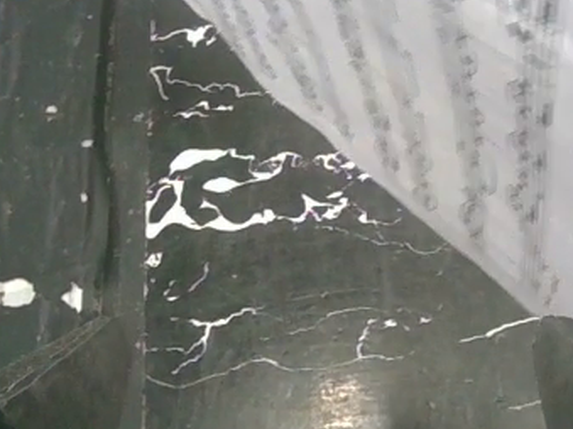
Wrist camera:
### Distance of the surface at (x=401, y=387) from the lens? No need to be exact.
27 cm

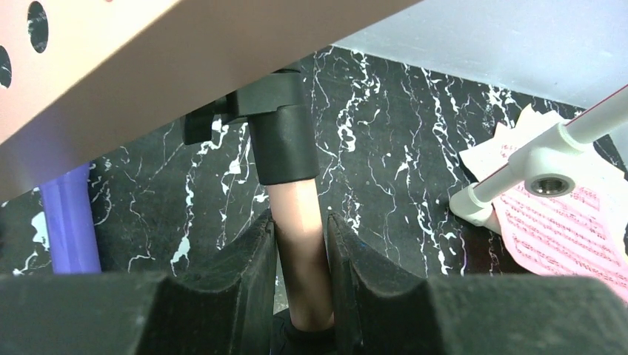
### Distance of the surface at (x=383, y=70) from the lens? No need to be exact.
52 cm

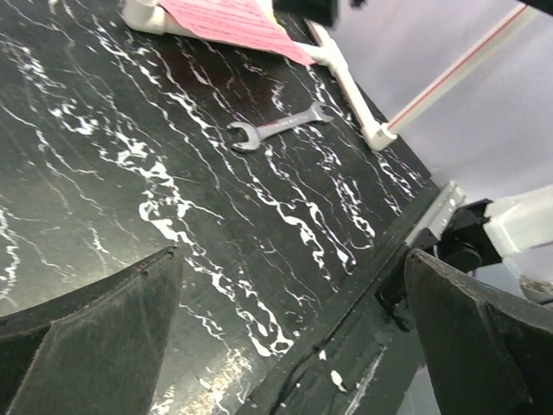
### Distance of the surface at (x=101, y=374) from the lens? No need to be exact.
9 cm

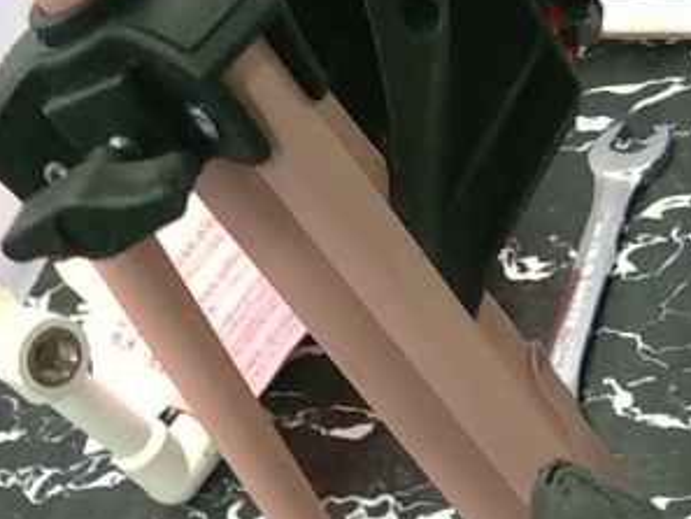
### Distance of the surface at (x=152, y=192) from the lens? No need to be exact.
15 cm

